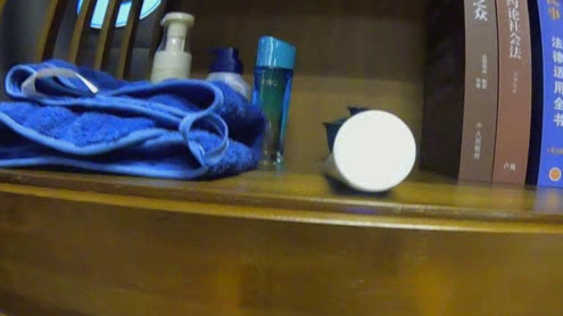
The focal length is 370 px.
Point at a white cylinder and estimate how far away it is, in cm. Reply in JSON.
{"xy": [373, 151], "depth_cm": 16.4}
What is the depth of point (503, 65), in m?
0.308
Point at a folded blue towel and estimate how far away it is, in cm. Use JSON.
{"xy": [116, 126], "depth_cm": 16.0}
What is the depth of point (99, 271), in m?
0.131
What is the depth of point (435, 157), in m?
0.404
